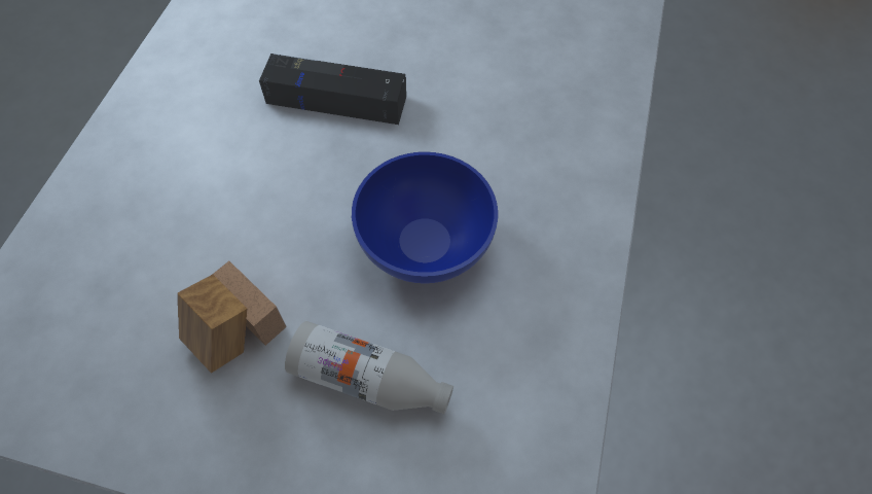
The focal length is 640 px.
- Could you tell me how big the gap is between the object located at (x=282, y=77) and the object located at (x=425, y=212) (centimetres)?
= 10.4
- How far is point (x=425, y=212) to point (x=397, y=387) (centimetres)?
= 24.2
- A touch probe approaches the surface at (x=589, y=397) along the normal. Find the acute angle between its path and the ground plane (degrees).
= 90
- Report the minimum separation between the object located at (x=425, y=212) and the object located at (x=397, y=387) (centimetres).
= 7.6
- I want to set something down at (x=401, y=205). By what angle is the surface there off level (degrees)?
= 39
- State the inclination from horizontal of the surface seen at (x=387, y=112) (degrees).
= 90
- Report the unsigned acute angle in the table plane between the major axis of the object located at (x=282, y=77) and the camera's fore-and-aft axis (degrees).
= 81
